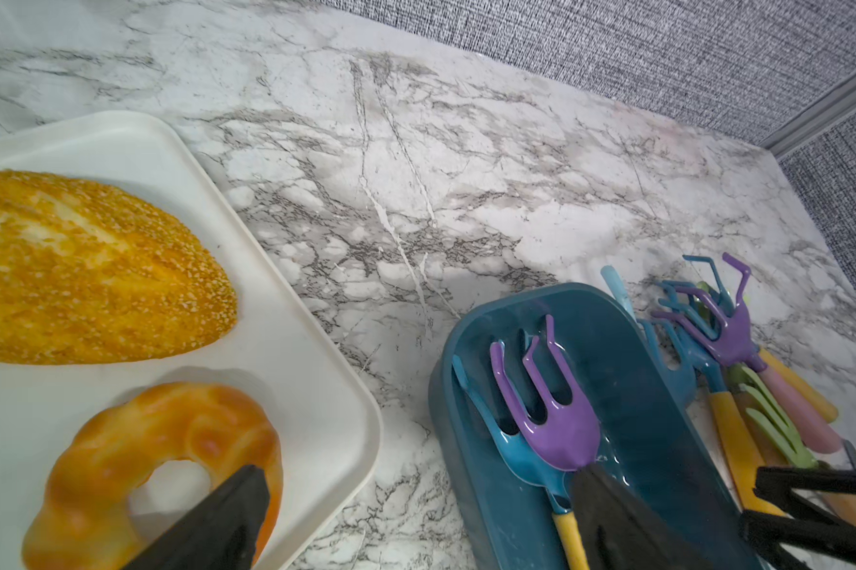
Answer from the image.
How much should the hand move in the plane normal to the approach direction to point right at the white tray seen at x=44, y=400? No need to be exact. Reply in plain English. To center the white tray seen at x=44, y=400 on the tool axis, the gripper moves 20 cm to the left and 4 cm down.
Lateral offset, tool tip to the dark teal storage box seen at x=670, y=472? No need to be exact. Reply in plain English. The horizontal offset in the image from the tool tip to the dark teal storage box is 17 cm to the right.
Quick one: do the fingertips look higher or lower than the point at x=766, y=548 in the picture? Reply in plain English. In the picture, the fingertips appear higher than the point at x=766, y=548.
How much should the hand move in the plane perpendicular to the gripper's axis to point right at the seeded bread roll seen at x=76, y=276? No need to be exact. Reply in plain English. The lateral and vertical move bringing the gripper in line with the seeded bread roll seen at x=76, y=276 is 16 cm to the left and 3 cm up.
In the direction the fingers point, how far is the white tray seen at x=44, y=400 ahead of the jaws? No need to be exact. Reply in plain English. To be level with the white tray, the gripper must still advance 7 cm.
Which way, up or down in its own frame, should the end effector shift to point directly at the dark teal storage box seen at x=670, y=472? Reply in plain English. In the gripper's frame, pointing straight at the dark teal storage box seen at x=670, y=472 requires the gripper to move down.
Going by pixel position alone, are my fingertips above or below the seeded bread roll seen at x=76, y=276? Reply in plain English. In the frame, the fingertips are below the seeded bread roll seen at x=76, y=276.
